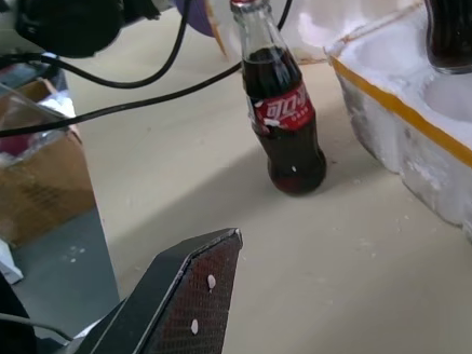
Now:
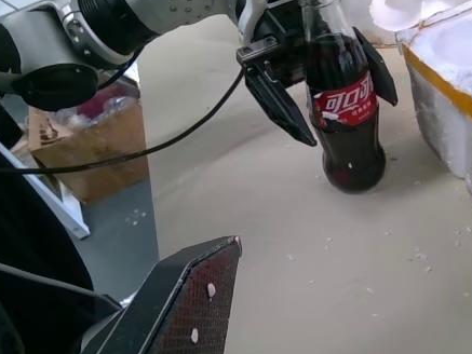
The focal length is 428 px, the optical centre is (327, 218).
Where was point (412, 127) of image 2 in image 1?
[347, 133]
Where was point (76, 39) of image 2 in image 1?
moved
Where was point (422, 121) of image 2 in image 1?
[356, 125]
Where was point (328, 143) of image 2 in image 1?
[272, 149]
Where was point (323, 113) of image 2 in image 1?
[265, 121]
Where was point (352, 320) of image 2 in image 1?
[311, 309]
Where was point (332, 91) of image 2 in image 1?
[271, 99]
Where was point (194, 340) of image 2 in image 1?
on the gripper
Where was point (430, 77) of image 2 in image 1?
[358, 83]
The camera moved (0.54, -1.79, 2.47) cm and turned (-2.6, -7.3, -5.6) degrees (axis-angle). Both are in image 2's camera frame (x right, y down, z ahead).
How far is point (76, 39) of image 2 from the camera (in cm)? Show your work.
In image 1: it moved, so can't triangulate
Estimated depth: about 35.9 cm
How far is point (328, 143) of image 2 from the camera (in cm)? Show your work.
In image 1: (272, 149)
Lens distortion: small
Without the rotation = (272, 149) rotated by (2.6, 7.3, 5.6) degrees = (334, 127)
Disparity in y = 127 - 143 = -16 px
Pixels from centre = 127 - 218 = -91 px
Depth = (focal length * move down - pixels from centre * move ahead) / disparity = (428 * (-1.79) - (-91) * 2.47) / (-16) = (-766.12 - (-224.77)) / (-16) = -541.35 / (-16) = 33.8 cm
